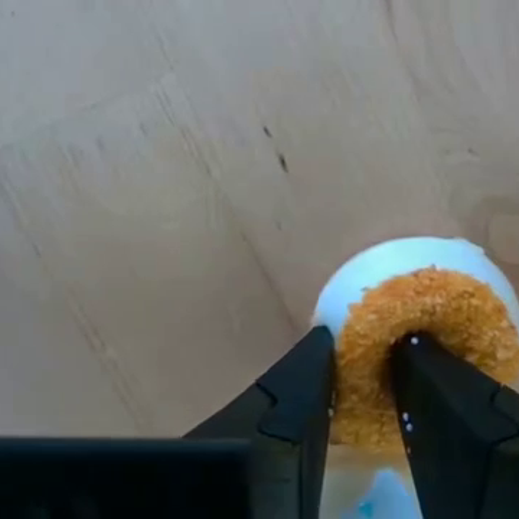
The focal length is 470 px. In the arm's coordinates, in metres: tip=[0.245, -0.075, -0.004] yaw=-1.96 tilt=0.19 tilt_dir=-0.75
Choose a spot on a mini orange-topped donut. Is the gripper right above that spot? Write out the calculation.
Mini orange-topped donut: pixel (436, 325)
Going straight down, the gripper lands at: (365, 346)
Error right in the picture: about 0.011 m
Error up in the picture: about 0.011 m
Picture right, in the arm's axes = (cos(yaw), sin(yaw)) = (cos(-1.96), sin(-1.96)) = (-0.379, -0.925)
Picture up, in the arm's axes = (-sin(yaw), cos(yaw)) = (0.925, -0.379)
Move = error right * picture right + error up * picture up = 0.011 * (-0.379, -0.925) + 0.011 * (0.925, -0.379) = (0.006, -0.014) m
Goal = tip + move = (0.245, -0.075) + (0.006, -0.014) = (0.251, -0.089) m
Length of the move = sqrt(0.006^2 + (-0.014)^2) = 0.015 m
Lined up (within 0.02 m)? 0.015 < 0.02, so yes
